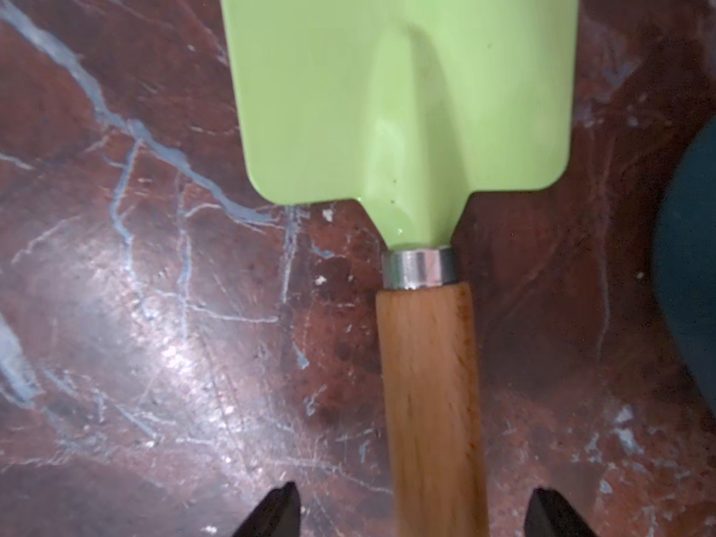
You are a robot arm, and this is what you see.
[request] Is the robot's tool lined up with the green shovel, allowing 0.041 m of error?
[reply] no
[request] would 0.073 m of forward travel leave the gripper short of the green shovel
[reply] no
